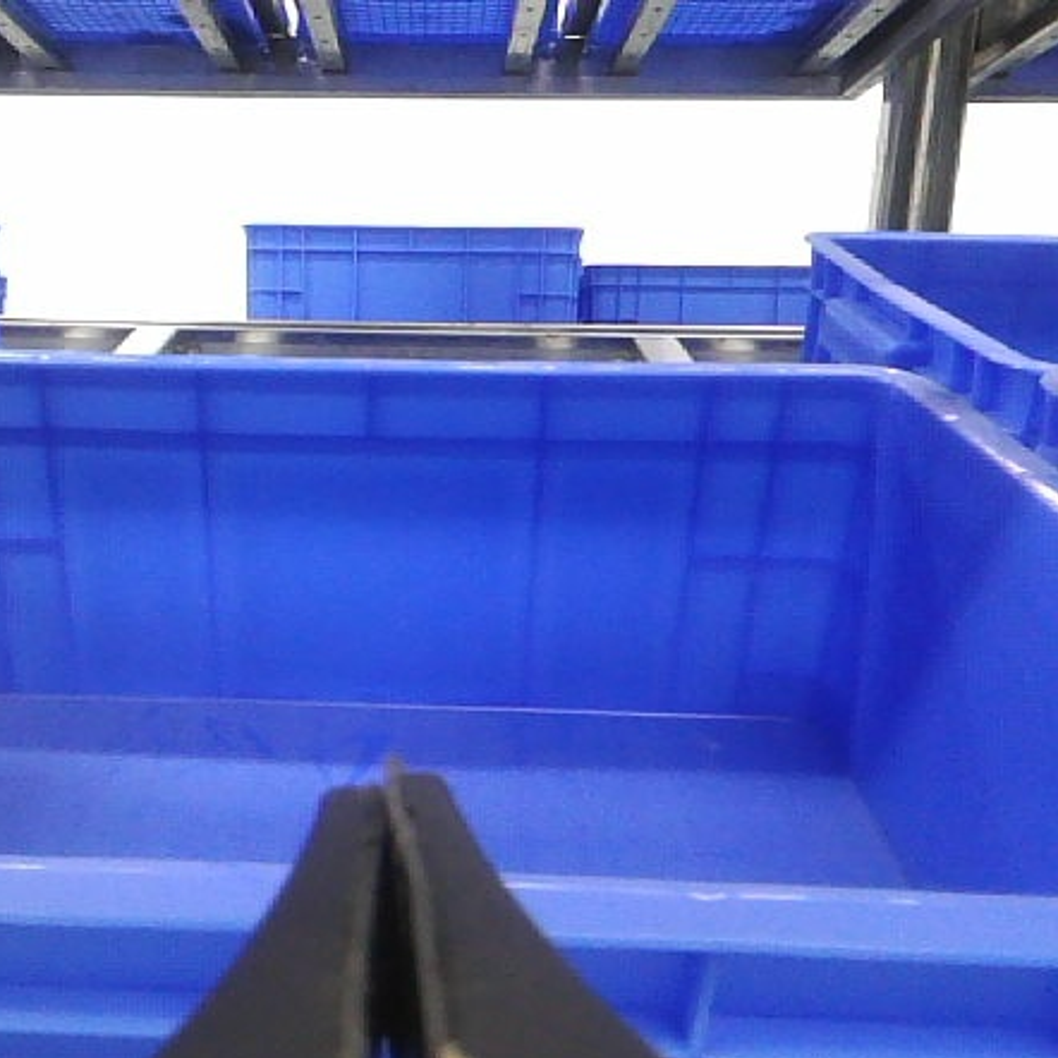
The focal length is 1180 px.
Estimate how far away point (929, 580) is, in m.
0.42
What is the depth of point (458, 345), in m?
1.16
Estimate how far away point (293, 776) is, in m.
0.48
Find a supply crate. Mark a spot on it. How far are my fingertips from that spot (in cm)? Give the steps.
Where the fingertips would meet: at (394, 870), depth: about 11.7 cm
Supply crate: at (309, 274), depth: about 151.5 cm
Ahead = object depth - fingertip depth = 151.5 - 11.7 = 139.8 cm
Right of the fingertips: about -7.2 cm
Down from the fingertips: about -38.3 cm
Distance = sqrt(ahead^2 + right^2 + down^2) = sqrt(139.8^2 + (-7.2)^2 + (-38.3)^2) = 145.1 cm
